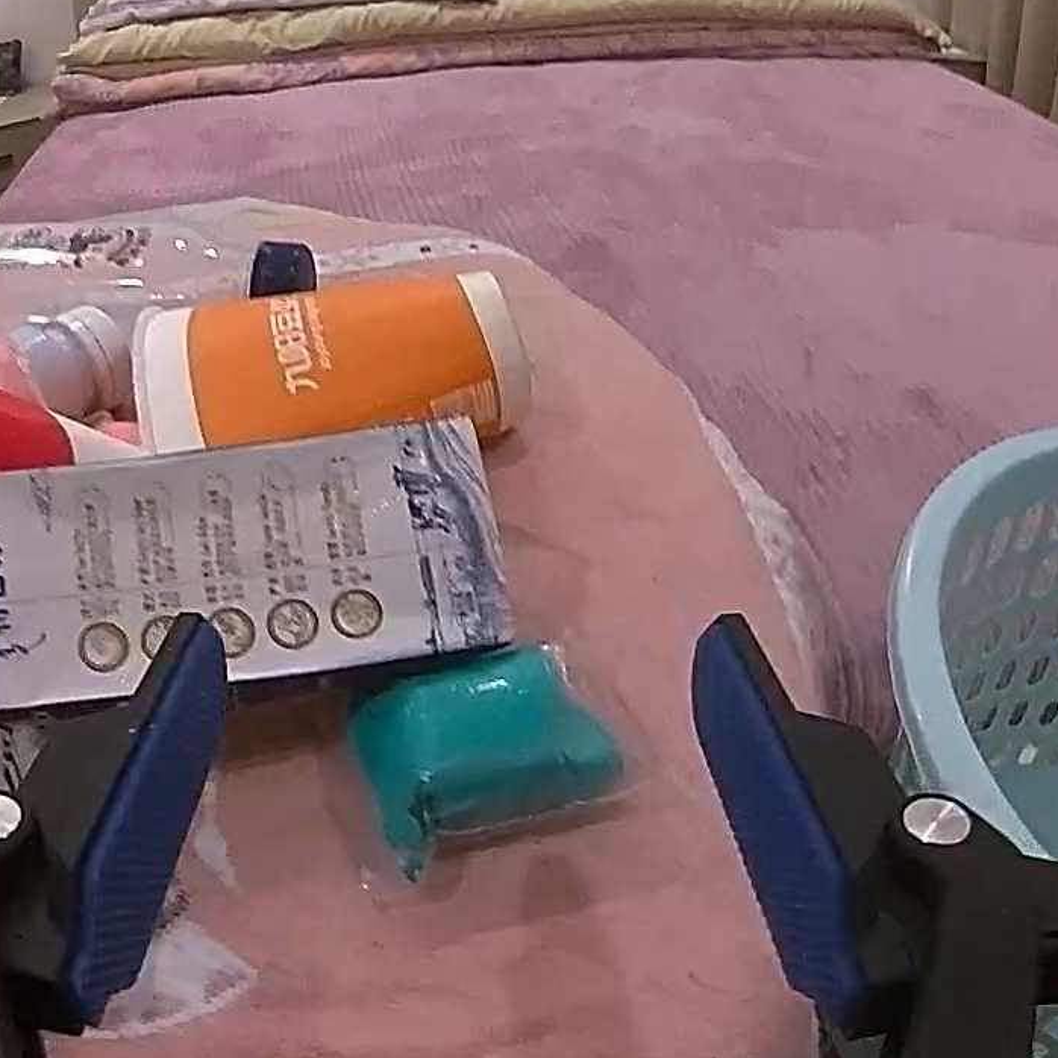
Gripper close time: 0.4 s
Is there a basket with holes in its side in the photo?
Yes, there is a light blue basket with holes at the right edge.
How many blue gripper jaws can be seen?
Two blue gripper jaws can be seen.
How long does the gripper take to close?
The gripper takes 0.4 s to close.
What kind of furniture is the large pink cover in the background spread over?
The pink cover is spread over a bed.
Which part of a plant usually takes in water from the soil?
The roots
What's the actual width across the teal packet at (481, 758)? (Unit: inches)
2.0 inches.
